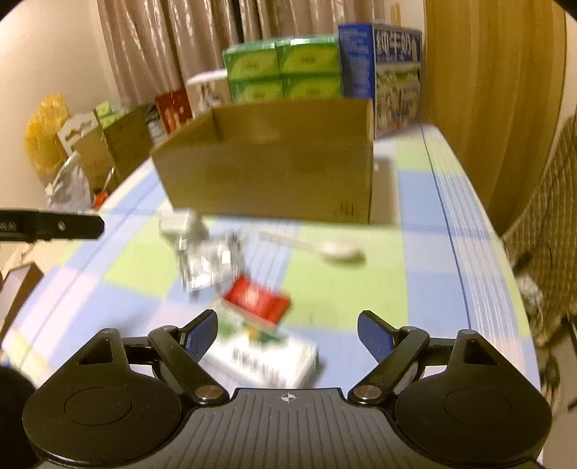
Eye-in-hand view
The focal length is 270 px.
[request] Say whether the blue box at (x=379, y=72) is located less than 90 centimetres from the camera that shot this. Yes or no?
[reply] yes
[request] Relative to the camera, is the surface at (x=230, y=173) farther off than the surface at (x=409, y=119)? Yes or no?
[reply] no
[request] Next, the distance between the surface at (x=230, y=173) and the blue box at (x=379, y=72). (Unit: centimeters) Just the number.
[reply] 39.4
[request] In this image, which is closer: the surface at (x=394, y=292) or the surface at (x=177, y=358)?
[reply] surface at (x=177, y=358)
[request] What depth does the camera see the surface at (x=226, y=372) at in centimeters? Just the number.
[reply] 23.5
